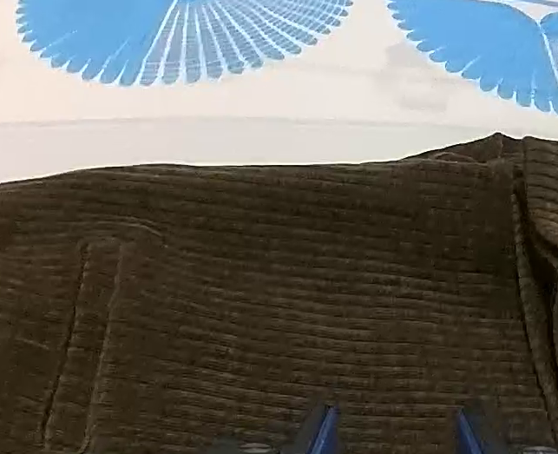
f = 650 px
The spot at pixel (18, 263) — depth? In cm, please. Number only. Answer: 27.3
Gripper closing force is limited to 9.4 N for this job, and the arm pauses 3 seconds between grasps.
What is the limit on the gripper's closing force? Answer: The closing force is limited to 9.4 N.
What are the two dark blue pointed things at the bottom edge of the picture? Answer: They look like the tips of the gripper's fingers.
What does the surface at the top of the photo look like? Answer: It is white with blue, scallop-edged fan shapes on it.
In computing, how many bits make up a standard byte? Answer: Eight bits
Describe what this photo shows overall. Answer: A dark brown, ribbed garment with a stitched pocket-like slit lies across most of the view. Behind it is a white surface with blue fan-shaped patterns. Two dark blue gripper tips poke in at the bottom edge.
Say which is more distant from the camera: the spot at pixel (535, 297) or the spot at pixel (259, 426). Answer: spot at pixel (535, 297)
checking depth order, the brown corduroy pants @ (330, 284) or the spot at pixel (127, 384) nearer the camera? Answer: spot at pixel (127, 384)
